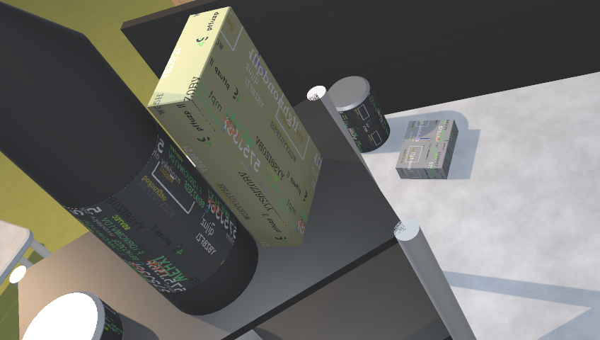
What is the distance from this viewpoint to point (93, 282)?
2.058 feet

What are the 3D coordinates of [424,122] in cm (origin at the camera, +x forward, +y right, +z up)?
(104.1, 19.4, 7.3)

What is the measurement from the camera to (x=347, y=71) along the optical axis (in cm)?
118.5

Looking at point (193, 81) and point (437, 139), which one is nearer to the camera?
point (193, 81)

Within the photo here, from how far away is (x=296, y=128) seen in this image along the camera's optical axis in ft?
1.842

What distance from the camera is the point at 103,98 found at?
0.411 m

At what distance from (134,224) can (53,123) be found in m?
0.098

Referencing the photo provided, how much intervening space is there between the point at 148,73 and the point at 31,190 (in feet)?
2.610

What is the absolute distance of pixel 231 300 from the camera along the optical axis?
1.781ft

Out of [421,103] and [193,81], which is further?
[421,103]

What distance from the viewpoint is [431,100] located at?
1.214 metres

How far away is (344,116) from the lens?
102.8 cm

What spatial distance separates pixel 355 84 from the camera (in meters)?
1.038

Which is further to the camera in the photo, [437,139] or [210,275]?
[437,139]

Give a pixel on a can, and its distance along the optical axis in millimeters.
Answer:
[360, 112], 1024 millimeters

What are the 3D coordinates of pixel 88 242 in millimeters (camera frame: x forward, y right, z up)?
(666, -211, -72)

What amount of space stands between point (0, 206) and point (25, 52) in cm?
305.1

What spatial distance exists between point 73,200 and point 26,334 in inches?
7.76
